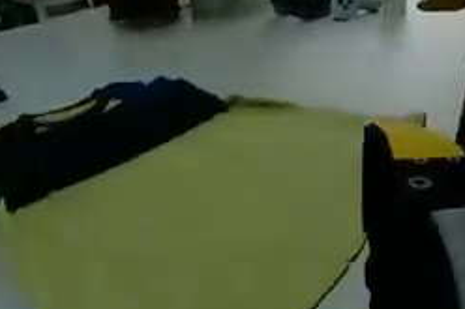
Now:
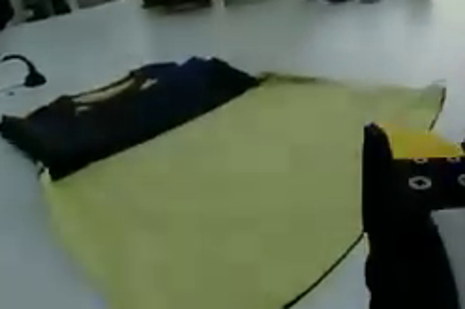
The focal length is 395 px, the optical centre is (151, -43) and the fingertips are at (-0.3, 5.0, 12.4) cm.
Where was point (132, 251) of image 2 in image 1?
[92, 295]
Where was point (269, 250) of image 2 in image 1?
[239, 295]
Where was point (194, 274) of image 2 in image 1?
out of view
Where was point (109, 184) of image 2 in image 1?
[70, 216]
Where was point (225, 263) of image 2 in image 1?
out of view
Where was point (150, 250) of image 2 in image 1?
[113, 293]
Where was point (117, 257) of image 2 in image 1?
[76, 300]
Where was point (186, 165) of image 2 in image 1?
[150, 198]
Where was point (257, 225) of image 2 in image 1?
[227, 268]
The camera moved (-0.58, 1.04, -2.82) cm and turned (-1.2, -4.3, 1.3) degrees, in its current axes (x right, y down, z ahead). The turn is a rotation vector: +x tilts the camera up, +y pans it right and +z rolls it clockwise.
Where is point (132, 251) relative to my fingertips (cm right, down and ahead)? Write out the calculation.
Same point in image 1: (92, 295)
Lens distortion: too large to triangulate
Depth by eye ≈ 22.1 cm
Right of the camera ≈ -1.4 cm
Down from the camera ≈ 20.8 cm
Offset = (right, down, depth) − fingertips = (-1.4, 20.8, 22.1) − (-0.3, 5.0, 12.4) = (-1.1, 15.8, 9.7) cm
Would closing now pinch that exact spot? no
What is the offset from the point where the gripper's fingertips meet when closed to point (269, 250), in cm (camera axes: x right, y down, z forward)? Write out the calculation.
Same point in image 1: (239, 295)
Lens distortion: too large to triangulate
Depth by eye ≈ 20.0 cm
Right of the camera ≈ 7.8 cm
Down from the camera ≈ 19.5 cm
Offset = (right, down, depth) − fingertips = (7.8, 19.5, 20.0) − (-0.3, 5.0, 12.4) = (8.1, 14.5, 7.6) cm
Would closing now pinch that exact spot? no
